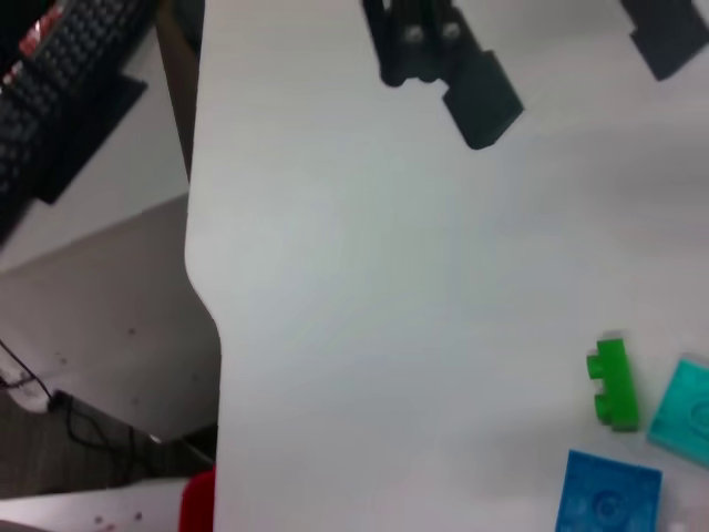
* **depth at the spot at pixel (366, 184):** 34.4 cm
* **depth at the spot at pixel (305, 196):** 35.2 cm
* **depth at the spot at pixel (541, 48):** 35.4 cm
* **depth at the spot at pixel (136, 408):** 101.0 cm
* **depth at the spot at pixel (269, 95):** 39.5 cm
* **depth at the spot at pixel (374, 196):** 33.9 cm
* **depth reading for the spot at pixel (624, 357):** 24.9 cm
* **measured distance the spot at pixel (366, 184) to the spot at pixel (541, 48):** 11.7 cm
